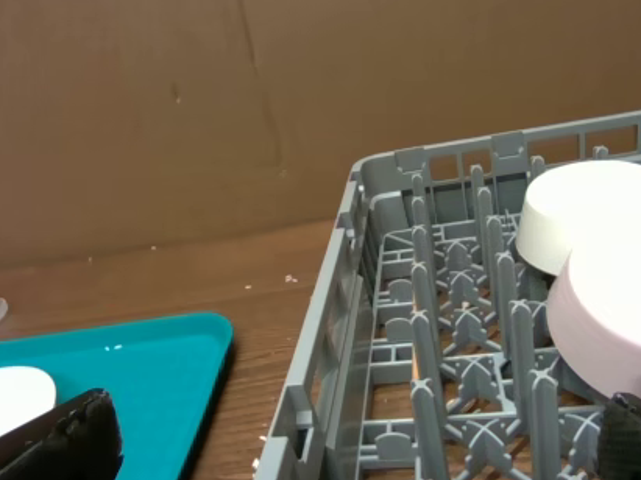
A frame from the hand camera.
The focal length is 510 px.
Checking point (523, 7) against point (94, 77), the farther from the camera turns out to be point (94, 77).
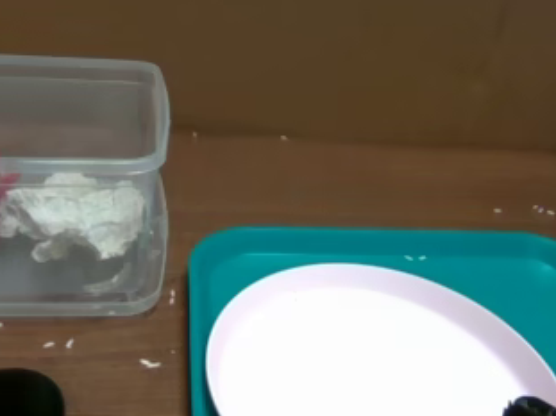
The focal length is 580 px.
Checking point (261, 350) against point (272, 138), the farther from the camera turns out to be point (272, 138).
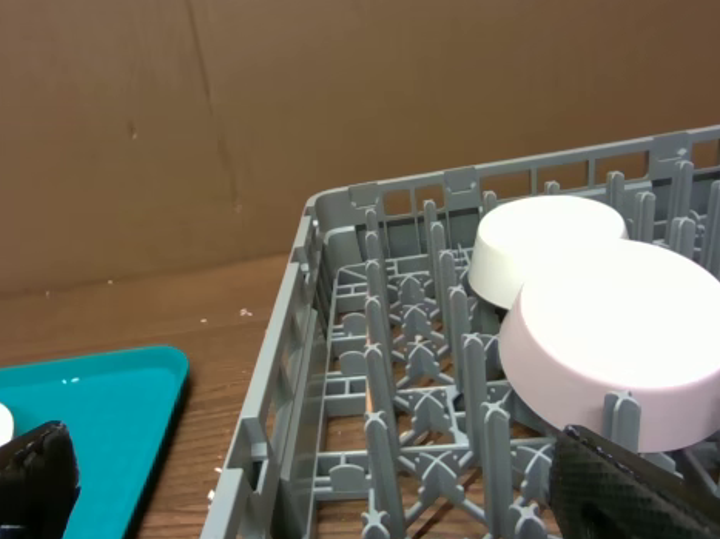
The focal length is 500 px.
Checking point (113, 499) against point (372, 133), the farther from the camera turns out to be point (372, 133).
